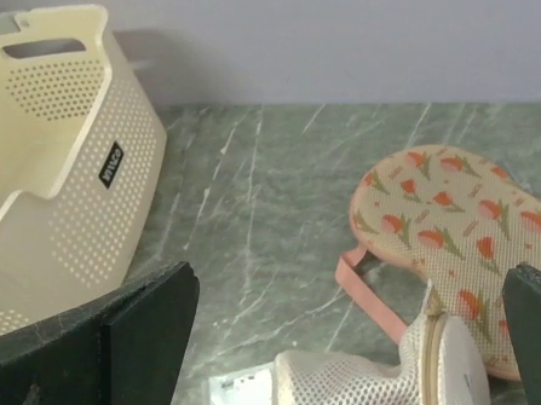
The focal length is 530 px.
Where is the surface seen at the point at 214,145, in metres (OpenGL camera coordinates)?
(-0.073, 0.079, -0.757)

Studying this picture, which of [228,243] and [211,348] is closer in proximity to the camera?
[211,348]

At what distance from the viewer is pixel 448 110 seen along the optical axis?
0.67 metres

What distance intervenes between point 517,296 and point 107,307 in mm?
96

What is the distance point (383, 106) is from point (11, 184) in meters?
0.53

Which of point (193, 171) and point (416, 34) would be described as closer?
point (416, 34)

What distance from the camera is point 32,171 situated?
81.3 centimetres

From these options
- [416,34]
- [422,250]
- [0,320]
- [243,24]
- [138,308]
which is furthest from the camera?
[243,24]

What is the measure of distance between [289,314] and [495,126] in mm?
350

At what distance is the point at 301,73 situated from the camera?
2.364ft

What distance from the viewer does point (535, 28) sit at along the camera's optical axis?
56.4cm

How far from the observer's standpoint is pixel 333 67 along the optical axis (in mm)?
695

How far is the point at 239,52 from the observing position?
2.376 ft

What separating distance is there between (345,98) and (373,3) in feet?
0.51

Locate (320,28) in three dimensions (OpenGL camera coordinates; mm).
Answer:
(63, 217, -655)

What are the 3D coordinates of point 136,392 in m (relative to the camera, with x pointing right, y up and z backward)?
(-0.027, -0.040, -0.116)

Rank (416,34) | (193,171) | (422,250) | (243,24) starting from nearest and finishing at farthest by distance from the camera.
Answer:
(422,250) → (416,34) → (243,24) → (193,171)

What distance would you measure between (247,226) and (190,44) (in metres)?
0.27

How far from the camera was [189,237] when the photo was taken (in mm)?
666

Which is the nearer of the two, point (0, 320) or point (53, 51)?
point (0, 320)

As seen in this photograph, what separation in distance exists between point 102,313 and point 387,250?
0.43 m

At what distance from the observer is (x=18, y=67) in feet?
2.51

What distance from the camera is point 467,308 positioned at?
0.46 meters
